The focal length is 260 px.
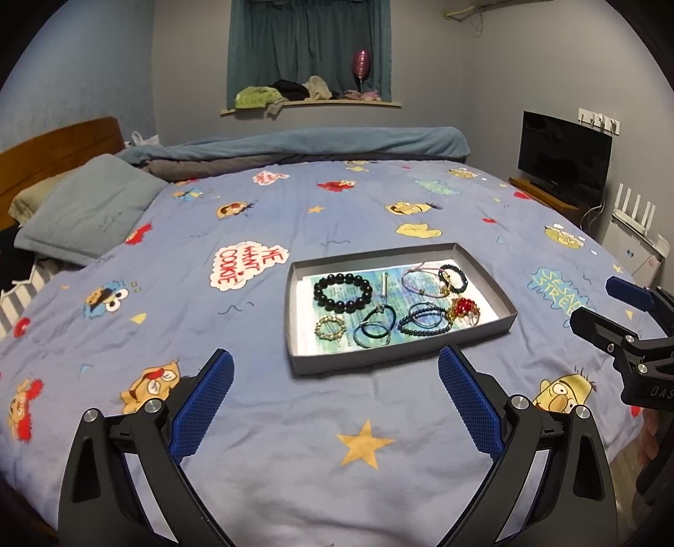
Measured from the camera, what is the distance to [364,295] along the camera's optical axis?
0.370 meters

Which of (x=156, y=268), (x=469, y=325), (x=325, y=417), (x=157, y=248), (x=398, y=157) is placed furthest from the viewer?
(x=398, y=157)

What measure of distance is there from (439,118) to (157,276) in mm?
2658

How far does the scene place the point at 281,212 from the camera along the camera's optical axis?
25.88 inches

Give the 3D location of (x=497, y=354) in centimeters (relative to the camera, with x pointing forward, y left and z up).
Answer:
(26.8, -20.0, -9.6)

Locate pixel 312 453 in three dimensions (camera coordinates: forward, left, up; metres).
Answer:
(0.201, 0.022, -0.164)

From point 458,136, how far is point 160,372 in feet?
4.925

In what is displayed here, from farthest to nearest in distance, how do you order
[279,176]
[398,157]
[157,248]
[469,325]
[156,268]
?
1. [398,157]
2. [279,176]
3. [157,248]
4. [156,268]
5. [469,325]

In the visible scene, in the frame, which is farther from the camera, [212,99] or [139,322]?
[212,99]

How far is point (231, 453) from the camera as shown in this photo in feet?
0.627

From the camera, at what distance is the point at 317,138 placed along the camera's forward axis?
1105 millimetres

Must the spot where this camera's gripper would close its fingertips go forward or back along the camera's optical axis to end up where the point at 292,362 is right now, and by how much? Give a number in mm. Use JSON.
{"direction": "forward", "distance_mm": 136}

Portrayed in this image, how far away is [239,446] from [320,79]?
9.379 ft

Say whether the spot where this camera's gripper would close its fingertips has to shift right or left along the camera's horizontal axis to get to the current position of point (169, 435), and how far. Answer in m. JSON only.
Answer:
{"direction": "left", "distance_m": 0.049}

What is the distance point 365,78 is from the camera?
2.157m

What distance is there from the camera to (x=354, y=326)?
33.5 cm

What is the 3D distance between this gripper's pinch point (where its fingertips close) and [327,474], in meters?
0.152

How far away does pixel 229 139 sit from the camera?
115.2 centimetres

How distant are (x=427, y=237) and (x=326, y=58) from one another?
8.972ft

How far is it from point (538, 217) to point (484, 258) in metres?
0.418

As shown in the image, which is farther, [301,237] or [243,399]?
[301,237]

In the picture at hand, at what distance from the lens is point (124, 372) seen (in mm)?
255

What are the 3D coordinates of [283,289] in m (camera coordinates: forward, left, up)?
(0.403, 0.083, -0.019)

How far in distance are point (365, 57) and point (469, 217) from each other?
2489mm

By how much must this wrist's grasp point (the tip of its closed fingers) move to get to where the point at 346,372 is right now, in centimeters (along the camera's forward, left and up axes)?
(14.7, -1.1, -7.2)

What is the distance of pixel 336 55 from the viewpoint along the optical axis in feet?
6.699

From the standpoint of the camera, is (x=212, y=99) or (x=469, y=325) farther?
(x=212, y=99)
